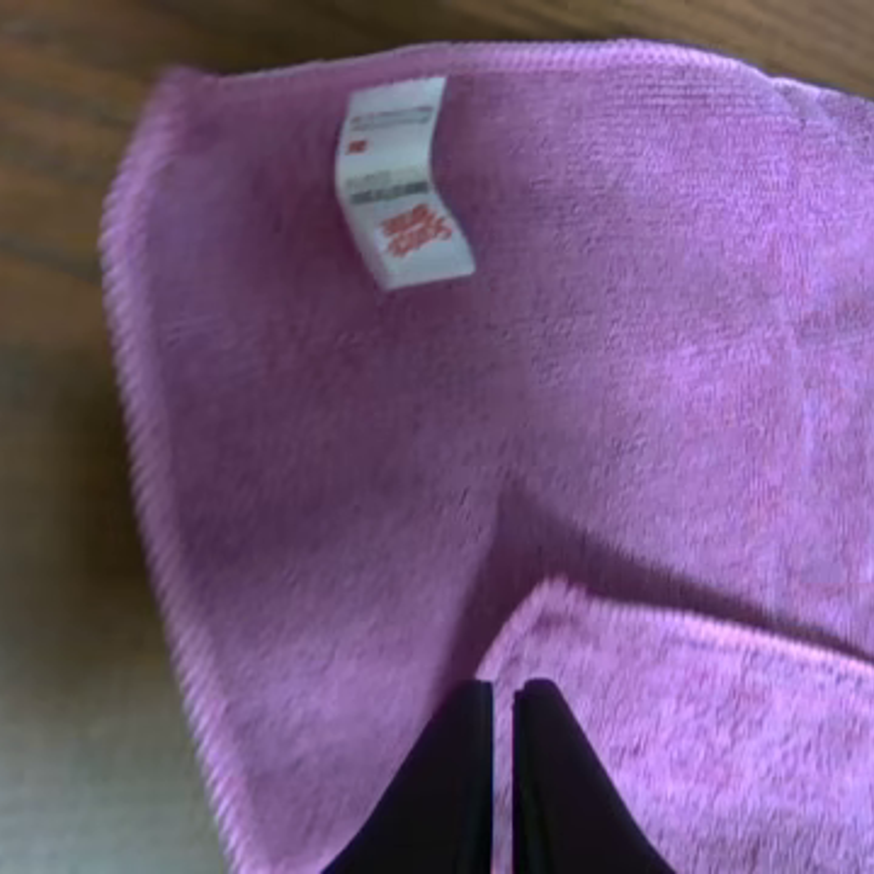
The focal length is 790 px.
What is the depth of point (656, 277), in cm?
17.0
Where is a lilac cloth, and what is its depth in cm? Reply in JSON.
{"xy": [778, 399], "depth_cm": 18.4}
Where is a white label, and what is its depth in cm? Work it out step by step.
Location: (406, 231)
Edge pixels: (382, 87), (415, 281)
Apparent size = √((415 − 382)² + (281 − 87)²) = 197 px
Actual size ≈ 3.4 cm
Depth = focal length × actual size / apparent size = 790 × 3.4 / 197 = 13.6 cm
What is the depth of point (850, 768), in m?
0.189
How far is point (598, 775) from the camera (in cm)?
7.0
